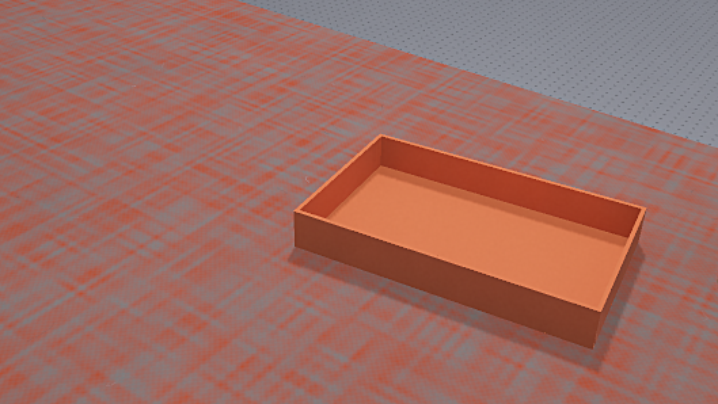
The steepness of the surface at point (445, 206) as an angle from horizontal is 0°.
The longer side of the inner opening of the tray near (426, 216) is 12.0 cm.
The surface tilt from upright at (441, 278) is 0°.
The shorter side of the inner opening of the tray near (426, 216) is 6.9 cm.
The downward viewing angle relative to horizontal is 34°.
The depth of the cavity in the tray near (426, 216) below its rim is 1.6 cm.
